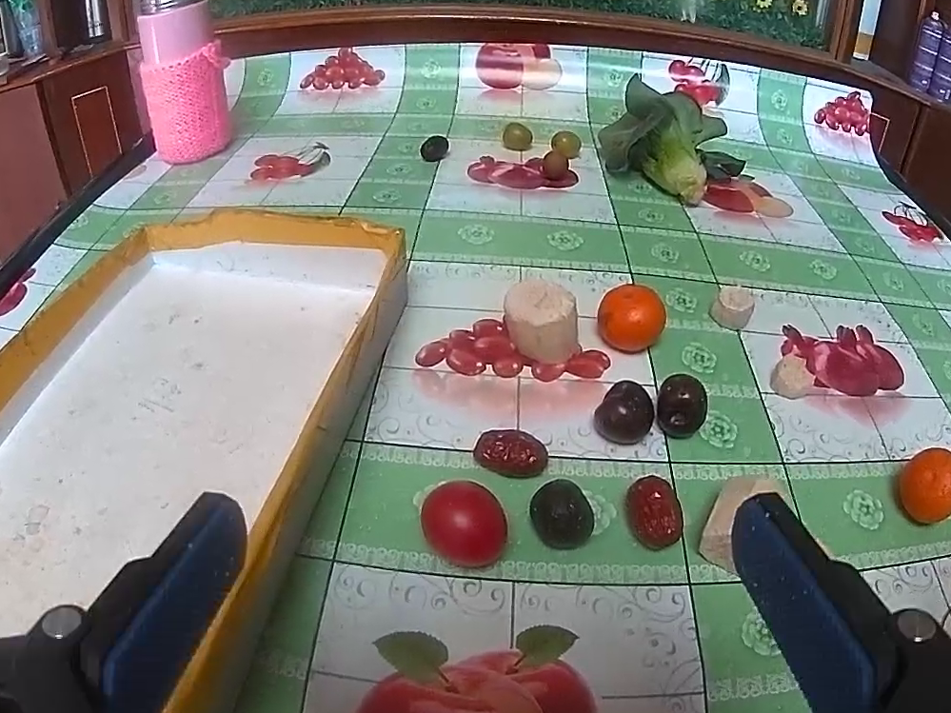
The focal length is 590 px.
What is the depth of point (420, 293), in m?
0.330
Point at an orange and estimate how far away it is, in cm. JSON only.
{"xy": [631, 318], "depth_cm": 28.4}
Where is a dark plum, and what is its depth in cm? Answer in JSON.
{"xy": [562, 515], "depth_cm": 20.5}
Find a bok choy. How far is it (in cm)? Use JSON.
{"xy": [664, 144], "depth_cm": 43.1}
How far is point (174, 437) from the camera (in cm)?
24.0
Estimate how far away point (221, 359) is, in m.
0.281
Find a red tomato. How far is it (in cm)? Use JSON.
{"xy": [465, 522], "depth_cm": 19.4}
